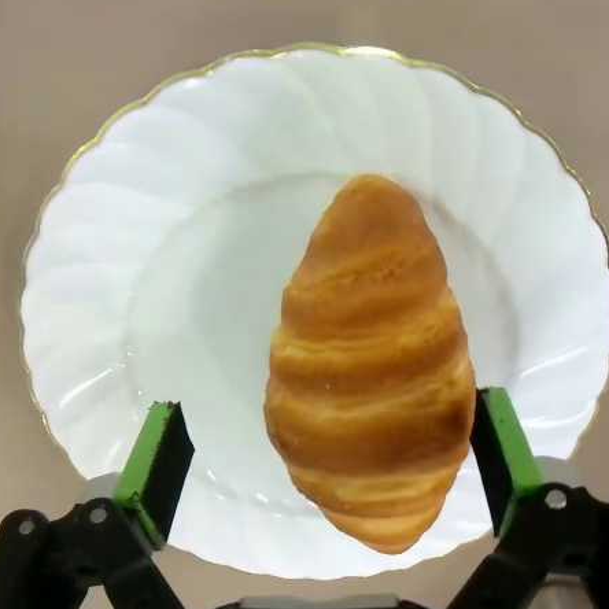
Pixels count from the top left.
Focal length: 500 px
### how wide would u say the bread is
About 6.3 centimeters.

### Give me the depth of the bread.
About 13.6 centimeters.

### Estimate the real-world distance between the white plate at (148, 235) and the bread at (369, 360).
About 8.1 centimeters.

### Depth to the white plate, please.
About 15.5 centimeters.

